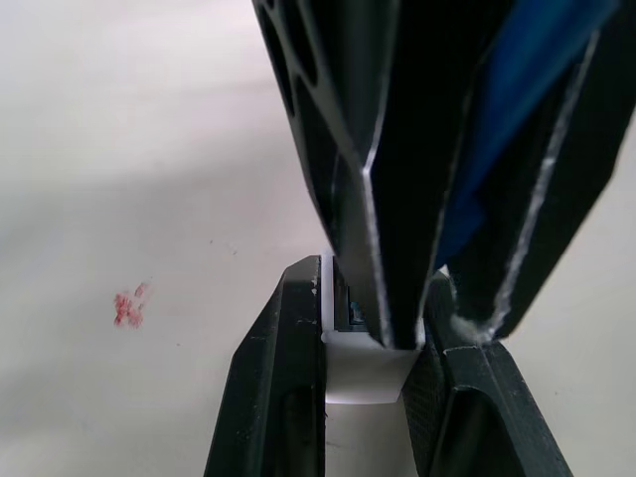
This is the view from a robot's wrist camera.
Query: Quick check: how far is point (397, 351) from point (279, 308)?
Options: 0.213 m | 0.022 m | 0.100 m | 0.047 m
Result: 0.022 m
Query: Say the depth of point (397, 351).
Options: 0.070 m | 0.149 m
Result: 0.070 m
Query: how far between point (331, 337) and point (509, 362)
Options: 0.030 m | 0.054 m | 0.098 m
Result: 0.030 m
